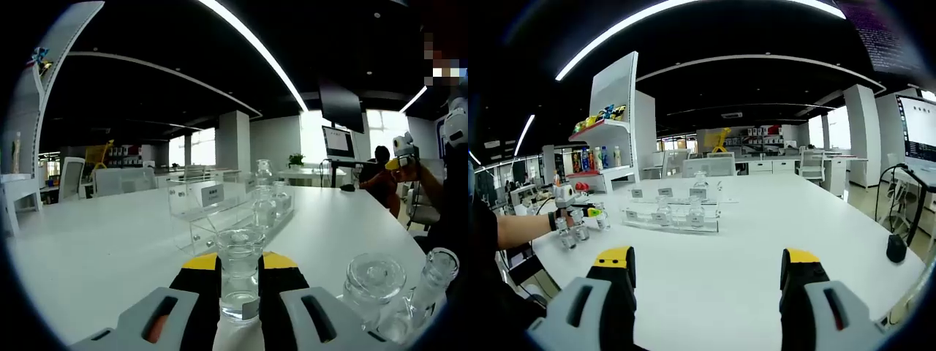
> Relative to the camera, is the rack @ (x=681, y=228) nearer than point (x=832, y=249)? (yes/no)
No.
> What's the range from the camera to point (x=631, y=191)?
50.7 cm.
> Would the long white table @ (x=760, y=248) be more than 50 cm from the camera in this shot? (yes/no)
No.
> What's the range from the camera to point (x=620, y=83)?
113.0 cm.
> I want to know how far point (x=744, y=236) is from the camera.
36.5 cm.
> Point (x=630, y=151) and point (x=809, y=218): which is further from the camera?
Point (x=630, y=151).
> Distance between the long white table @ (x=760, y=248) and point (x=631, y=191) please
45.4 cm.
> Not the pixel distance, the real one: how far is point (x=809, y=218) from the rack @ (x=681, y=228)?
39.7 cm.
